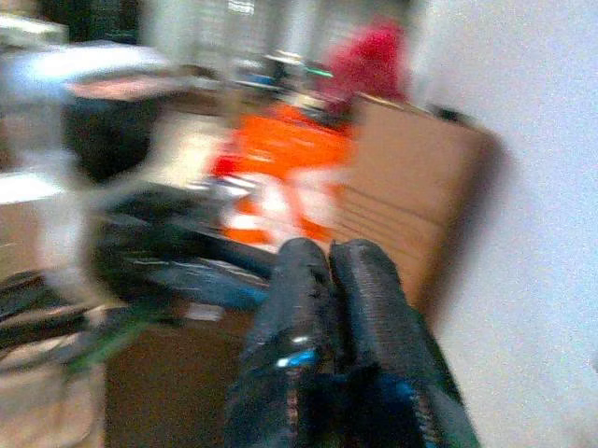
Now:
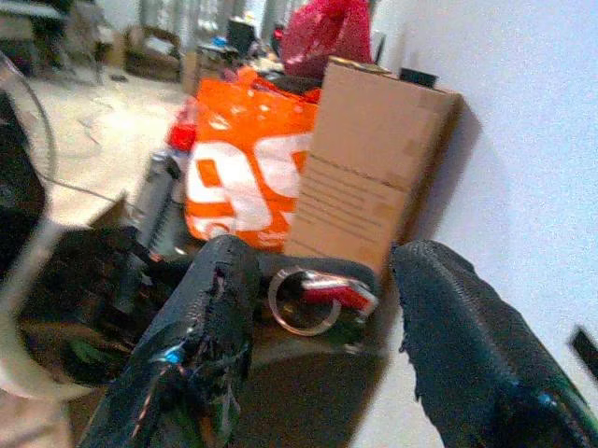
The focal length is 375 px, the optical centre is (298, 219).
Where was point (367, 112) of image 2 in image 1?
[403, 148]
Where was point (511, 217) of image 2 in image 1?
[545, 250]
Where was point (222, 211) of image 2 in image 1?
[260, 237]
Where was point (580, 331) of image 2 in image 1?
out of view
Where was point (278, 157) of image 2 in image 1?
[316, 189]
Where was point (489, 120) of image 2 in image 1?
[521, 156]
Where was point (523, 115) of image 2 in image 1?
[556, 153]
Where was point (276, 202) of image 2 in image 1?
[312, 231]
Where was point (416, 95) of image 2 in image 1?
[450, 134]
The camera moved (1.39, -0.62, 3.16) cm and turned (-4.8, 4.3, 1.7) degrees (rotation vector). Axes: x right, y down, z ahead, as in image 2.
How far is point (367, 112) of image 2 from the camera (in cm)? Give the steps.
Match in image 1: (403, 148)
Lens distortion: small
Corrected for the turn = (403, 148) rotated by (4.8, -4.3, -1.7) degrees = (372, 114)
Disparity in x = 372 − 367 = 5 px, too small to triangulate
Depth ≈ 51.8 cm
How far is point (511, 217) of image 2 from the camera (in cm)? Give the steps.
Match in image 1: (545, 250)
Lens distortion: small
Corrected for the turn = (545, 250) rotated by (4.8, -4.3, -1.7) degrees = (506, 211)
Disparity in y = 211 − 217 = -6 px, too small to triangulate
Depth ≈ 37.5 cm
